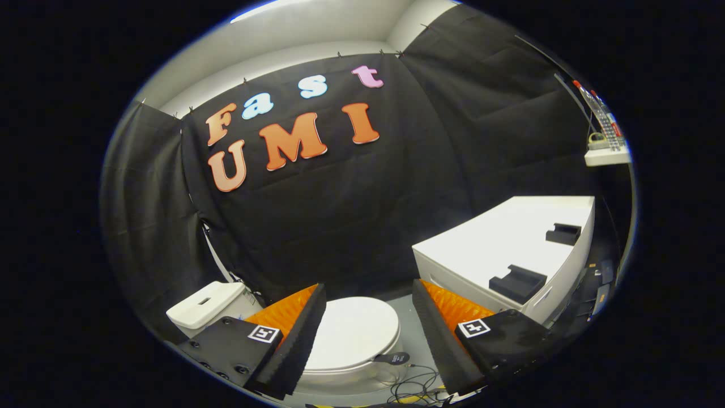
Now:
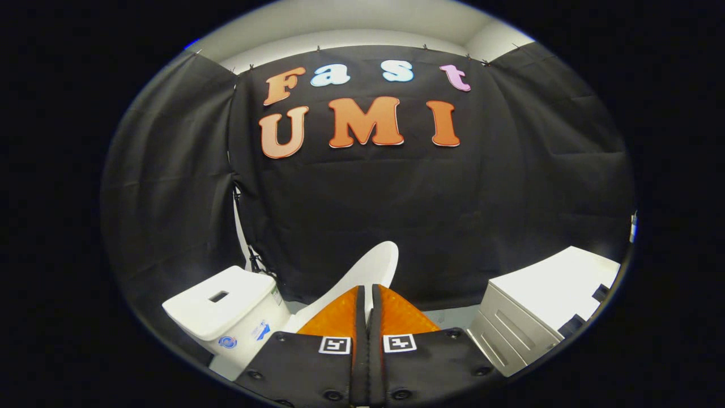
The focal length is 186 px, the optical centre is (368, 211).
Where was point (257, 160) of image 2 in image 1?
[214, 196]
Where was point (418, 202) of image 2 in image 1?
[355, 198]
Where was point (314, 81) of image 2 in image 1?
[244, 115]
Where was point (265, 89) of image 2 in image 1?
[206, 130]
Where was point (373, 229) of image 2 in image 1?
[324, 231]
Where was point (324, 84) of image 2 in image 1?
[253, 115]
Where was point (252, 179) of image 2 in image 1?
[215, 214]
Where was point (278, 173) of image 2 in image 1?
[234, 203]
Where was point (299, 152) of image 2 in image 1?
[245, 181]
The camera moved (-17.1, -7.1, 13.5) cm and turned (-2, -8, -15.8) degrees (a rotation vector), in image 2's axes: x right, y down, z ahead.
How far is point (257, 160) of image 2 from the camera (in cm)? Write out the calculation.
Match in image 1: (214, 196)
Lens distortion: too large to triangulate
Depth ~ 105.6 cm
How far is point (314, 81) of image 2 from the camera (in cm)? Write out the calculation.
Match in image 1: (244, 115)
Lens distortion: too large to triangulate
Depth ~ 92.0 cm
